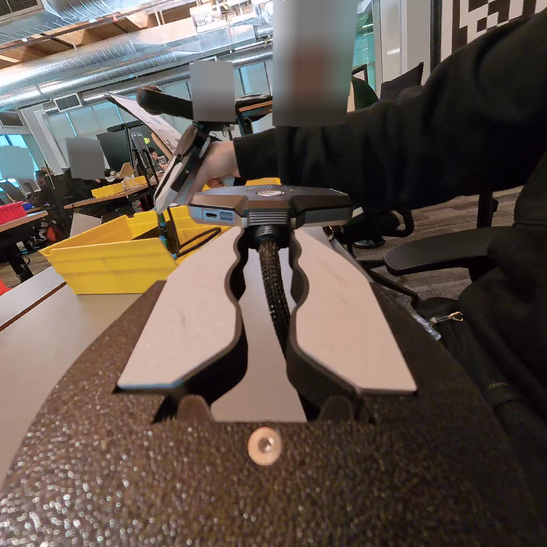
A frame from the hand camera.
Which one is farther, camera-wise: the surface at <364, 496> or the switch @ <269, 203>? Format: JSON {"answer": "switch @ <269, 203>"}
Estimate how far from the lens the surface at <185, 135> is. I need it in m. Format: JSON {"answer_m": 0.416}
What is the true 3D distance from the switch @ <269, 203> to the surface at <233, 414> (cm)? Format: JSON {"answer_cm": 18.2}
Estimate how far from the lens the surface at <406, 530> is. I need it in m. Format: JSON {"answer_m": 0.043}
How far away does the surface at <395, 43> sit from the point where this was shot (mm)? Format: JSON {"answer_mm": 3561}
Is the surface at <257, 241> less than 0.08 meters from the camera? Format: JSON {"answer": false}
